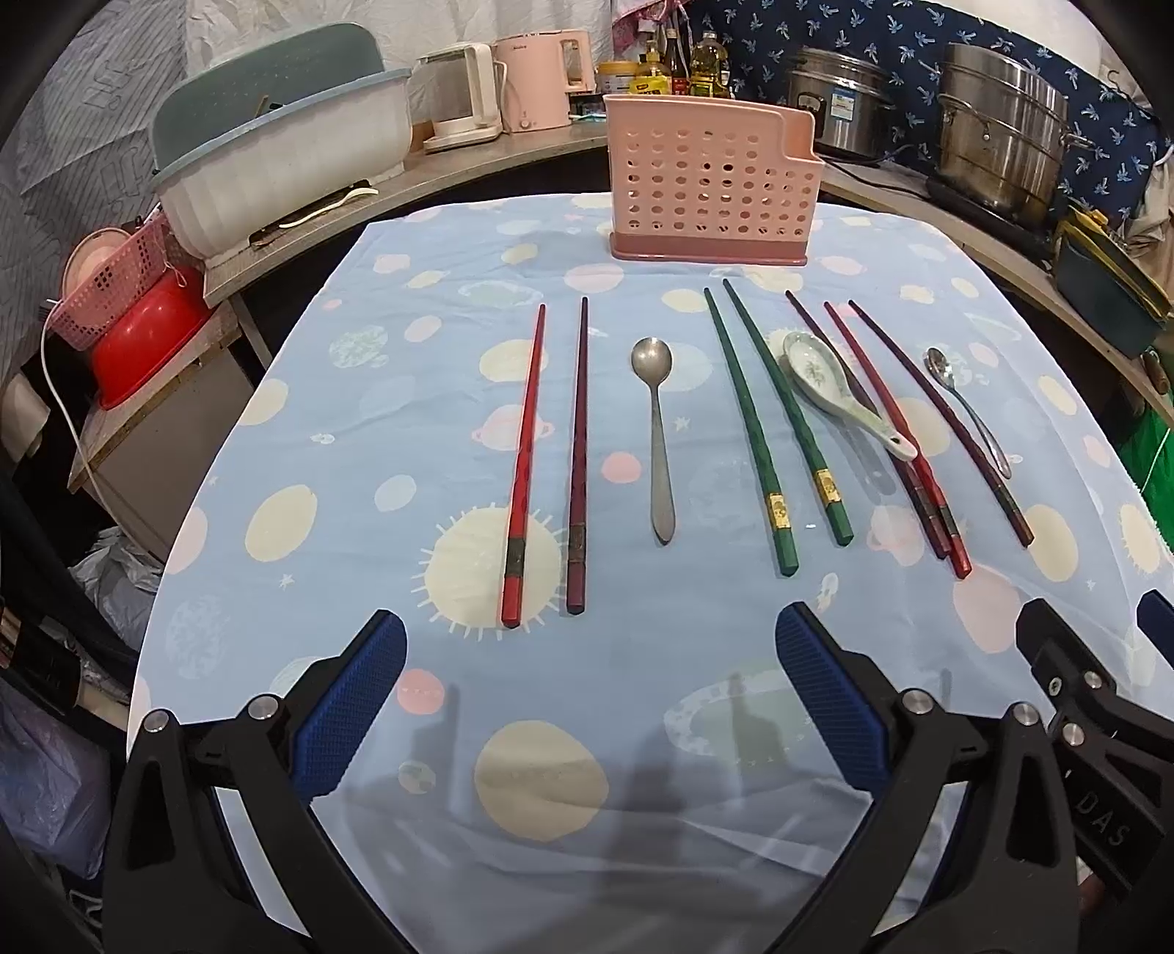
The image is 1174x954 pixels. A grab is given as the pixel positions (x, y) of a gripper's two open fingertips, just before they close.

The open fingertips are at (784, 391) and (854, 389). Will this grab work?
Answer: Yes

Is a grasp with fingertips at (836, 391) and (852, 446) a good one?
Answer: No

